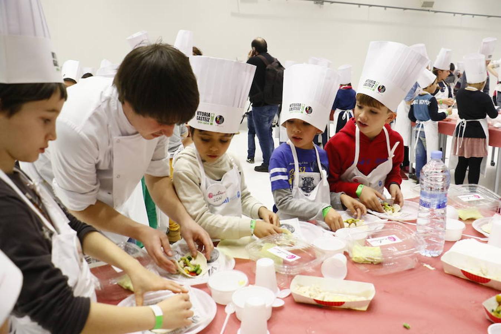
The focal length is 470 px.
> I need the width of the plastic water bottle at (433, 205). Use a full sentence.
The real width of the plastic water bottle at (433, 205) is roughly 0.09 meters.
> In three-dimensional space, how far apart are the child wearing chef hat at (212, 159) and the white chef hat at (221, 92)? Use a full sentence.
A string stretched from the child wearing chef hat at (212, 159) to the white chef hat at (221, 92) would measure 0.23 meters.
> Tell me the distance between the camera and the white paper plate at (202, 279). Use a full sentence.
Relative to the camera, the white paper plate at (202, 279) sits at a depth of 1.33 meters.
